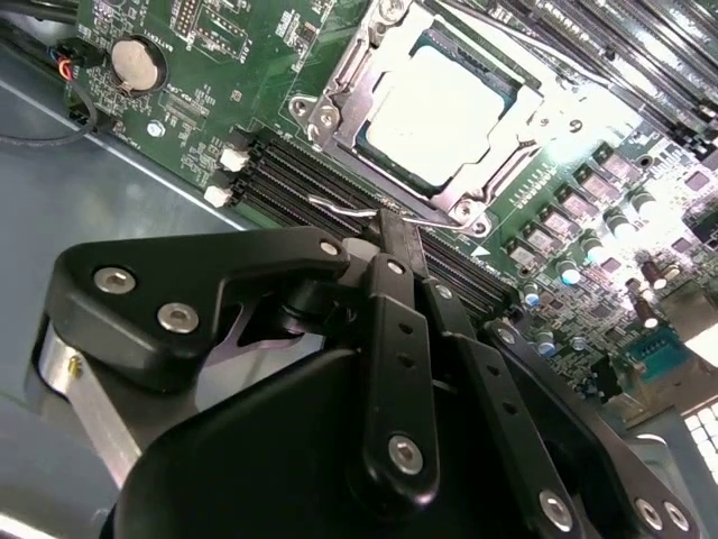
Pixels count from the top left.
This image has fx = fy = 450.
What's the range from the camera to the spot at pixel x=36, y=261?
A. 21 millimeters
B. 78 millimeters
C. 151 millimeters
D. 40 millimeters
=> C
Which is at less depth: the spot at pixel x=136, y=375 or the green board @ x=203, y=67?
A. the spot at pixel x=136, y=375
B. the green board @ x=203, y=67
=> A
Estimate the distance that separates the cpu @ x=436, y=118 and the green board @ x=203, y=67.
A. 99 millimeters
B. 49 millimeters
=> A
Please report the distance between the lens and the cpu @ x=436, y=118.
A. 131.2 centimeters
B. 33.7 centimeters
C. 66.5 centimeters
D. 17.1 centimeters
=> D
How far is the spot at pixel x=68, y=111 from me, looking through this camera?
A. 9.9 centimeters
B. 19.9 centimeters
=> B
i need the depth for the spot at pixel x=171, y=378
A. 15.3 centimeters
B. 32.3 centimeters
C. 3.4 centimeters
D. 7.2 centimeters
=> D
